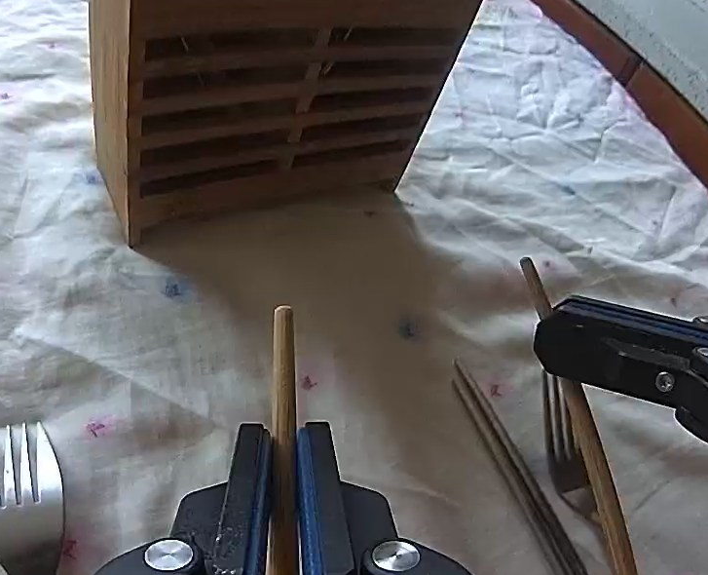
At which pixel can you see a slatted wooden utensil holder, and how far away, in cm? (278, 108), 22.1 centimeters
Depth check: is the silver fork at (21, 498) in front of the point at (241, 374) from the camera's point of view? Yes
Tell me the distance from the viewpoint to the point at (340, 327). 23.9 centimeters
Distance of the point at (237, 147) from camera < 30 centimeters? Yes
